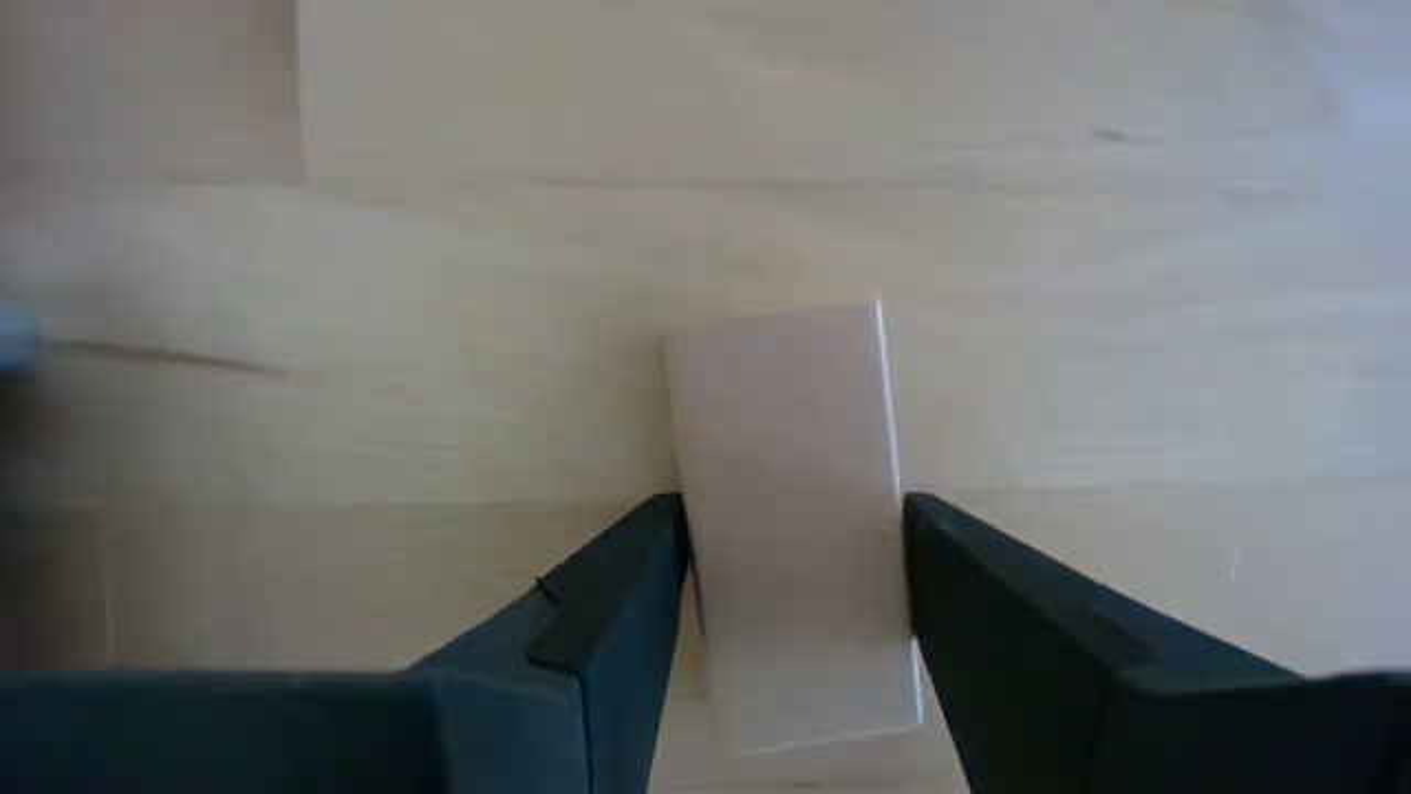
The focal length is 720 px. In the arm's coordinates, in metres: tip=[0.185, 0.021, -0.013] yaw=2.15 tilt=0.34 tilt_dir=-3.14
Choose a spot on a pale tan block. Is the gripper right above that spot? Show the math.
Pale tan block: pixel (794, 519)
Going straight down, the gripper lands at: (778, 528)
Offset right in the picture ~ -0.002 m
Offset up in the picture ~ 0.005 m
Picture right, in the arm's axes = (cos(yaw), sin(yaw)) = (cos(2.15), sin(2.15)) = (-0.547, 0.837)
Picture up, in the arm's axes = (-sin(yaw), cos(yaw)) = (-0.837, -0.547)
Move = offset right * picture right + offset up * picture up = -0.002 * (-0.547, 0.837) + 0.005 * (-0.837, -0.547) = (-0.003, -0.004) m
New position = tip + move = (0.185, 0.021) + (-0.003, -0.004) = (0.182, 0.017) m
Length of the move = sqrt((-0.003)**2 + (-0.004)**2) = 0.005 m
Lined up (within 0.02 m)? 0.005 < 0.02, so yes
